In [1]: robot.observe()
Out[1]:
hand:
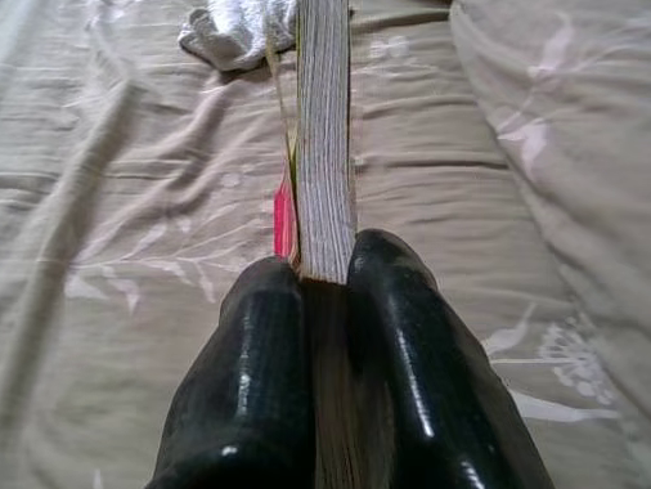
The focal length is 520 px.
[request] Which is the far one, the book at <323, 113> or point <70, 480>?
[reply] Point <70, 480>
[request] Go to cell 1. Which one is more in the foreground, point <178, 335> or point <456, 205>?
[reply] Point <178, 335>
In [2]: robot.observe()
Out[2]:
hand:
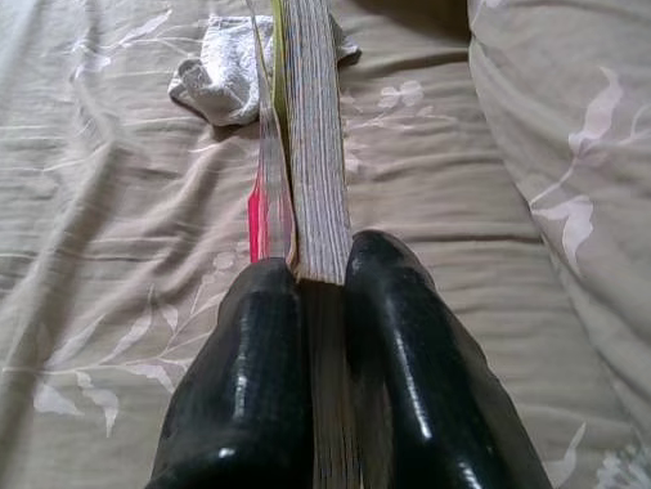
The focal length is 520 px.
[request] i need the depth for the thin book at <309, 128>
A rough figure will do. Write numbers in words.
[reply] Eleven centimetres
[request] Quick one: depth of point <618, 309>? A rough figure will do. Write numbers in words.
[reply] Twenty-seven centimetres
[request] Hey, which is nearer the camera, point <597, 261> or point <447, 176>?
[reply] Point <597, 261>
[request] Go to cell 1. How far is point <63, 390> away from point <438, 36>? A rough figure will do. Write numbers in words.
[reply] Forty-four centimetres
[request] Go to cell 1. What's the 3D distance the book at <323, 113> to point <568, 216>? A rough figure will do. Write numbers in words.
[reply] Twenty-six centimetres
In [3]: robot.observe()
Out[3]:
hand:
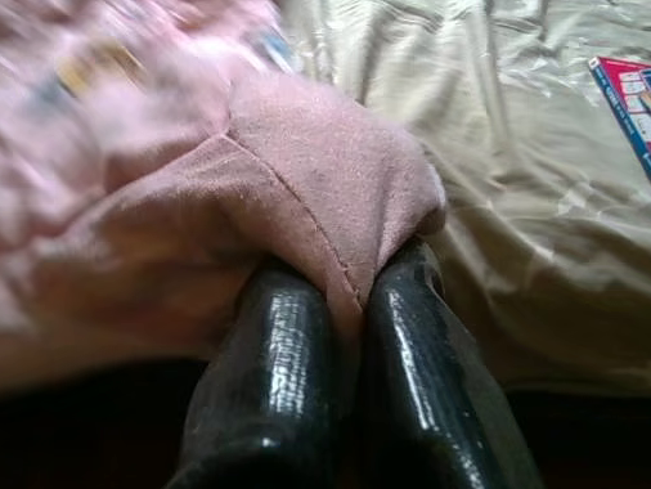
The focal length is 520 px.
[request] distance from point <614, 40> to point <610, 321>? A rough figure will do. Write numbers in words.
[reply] Thirty-seven centimetres
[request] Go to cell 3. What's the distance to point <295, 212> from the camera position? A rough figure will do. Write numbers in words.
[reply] Seven centimetres
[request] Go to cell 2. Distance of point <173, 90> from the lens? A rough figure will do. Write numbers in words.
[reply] Forty-six centimetres
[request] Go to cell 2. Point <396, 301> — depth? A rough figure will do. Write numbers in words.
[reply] Seven centimetres
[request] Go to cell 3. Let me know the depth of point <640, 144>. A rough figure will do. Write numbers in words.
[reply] Fifty centimetres
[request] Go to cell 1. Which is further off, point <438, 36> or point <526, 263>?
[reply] Point <438, 36>
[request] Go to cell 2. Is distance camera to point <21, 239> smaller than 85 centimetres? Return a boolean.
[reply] True
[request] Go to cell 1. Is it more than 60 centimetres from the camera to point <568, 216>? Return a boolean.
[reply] False
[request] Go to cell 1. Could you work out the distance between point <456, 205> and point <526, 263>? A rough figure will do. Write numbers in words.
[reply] Seven centimetres
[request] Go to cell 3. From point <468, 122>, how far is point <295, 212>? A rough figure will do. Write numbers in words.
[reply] Forty-four centimetres
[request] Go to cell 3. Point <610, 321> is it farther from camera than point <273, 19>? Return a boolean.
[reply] False
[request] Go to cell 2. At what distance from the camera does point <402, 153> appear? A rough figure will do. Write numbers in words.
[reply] Forty-one centimetres
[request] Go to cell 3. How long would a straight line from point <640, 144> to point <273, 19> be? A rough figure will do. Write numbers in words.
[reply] Thirty-eight centimetres
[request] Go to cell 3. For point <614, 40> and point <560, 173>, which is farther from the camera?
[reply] Point <614, 40>
